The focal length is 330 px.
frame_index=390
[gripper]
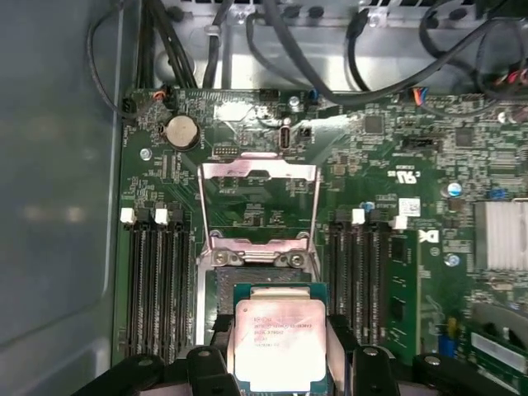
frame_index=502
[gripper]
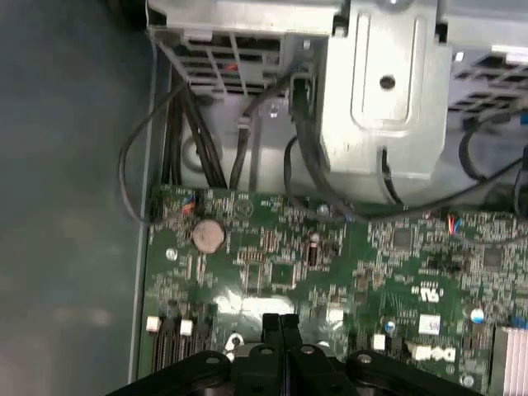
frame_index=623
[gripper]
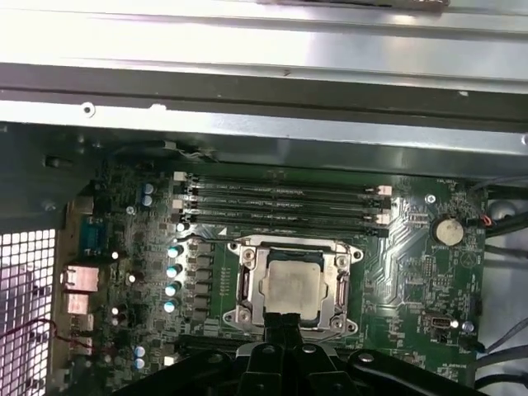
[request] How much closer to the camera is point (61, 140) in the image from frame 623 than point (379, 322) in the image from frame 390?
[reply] 3cm
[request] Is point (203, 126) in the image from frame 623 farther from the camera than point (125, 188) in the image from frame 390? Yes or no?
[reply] no
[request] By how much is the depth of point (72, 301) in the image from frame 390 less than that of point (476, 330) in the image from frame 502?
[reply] 4cm
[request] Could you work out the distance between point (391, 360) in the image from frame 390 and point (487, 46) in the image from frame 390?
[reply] 21cm
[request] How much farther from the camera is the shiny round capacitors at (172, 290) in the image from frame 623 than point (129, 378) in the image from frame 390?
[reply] 15cm
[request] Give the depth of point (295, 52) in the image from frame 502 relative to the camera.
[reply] 14cm
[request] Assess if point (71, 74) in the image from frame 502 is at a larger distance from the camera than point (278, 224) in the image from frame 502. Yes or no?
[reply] no
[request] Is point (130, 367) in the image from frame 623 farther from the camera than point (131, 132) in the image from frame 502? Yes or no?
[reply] yes
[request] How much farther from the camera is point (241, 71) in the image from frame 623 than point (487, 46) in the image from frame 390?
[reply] 7cm
